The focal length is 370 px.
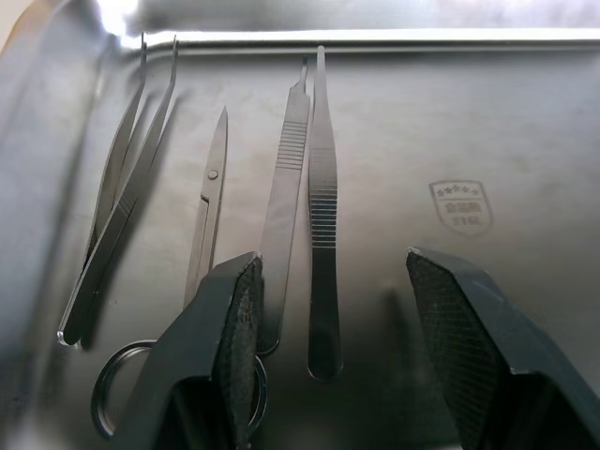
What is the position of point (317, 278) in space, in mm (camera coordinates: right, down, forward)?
(5, 16, 108)

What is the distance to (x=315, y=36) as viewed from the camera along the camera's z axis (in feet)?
0.529

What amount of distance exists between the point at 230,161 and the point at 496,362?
0.099 meters

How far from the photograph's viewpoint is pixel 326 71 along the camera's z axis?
15.3 centimetres

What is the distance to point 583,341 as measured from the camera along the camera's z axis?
10.8cm

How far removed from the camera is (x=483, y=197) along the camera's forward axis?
123 millimetres

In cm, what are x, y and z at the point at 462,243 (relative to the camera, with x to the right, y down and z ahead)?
(5.0, 0.6, 11.4)

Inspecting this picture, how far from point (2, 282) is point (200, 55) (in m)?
0.112

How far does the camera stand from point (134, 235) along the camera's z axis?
0.376 ft

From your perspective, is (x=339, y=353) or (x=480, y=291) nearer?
(x=480, y=291)

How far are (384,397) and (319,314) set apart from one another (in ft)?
0.088

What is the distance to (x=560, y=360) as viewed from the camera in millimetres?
60

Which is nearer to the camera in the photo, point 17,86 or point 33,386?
point 33,386

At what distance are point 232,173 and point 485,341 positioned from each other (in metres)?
0.092

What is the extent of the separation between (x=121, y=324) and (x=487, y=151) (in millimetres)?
132

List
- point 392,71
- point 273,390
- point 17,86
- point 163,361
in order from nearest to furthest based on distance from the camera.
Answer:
point 163,361 < point 273,390 < point 17,86 < point 392,71

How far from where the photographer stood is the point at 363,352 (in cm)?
9.8

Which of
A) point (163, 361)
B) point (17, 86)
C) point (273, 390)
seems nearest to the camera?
point (163, 361)

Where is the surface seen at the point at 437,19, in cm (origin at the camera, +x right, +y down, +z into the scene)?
(6.1, -9.2, 16.4)

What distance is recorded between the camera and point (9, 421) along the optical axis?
0.289 feet

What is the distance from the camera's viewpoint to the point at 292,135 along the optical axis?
134mm

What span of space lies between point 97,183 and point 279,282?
2.72 inches

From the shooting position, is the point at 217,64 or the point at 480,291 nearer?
the point at 480,291
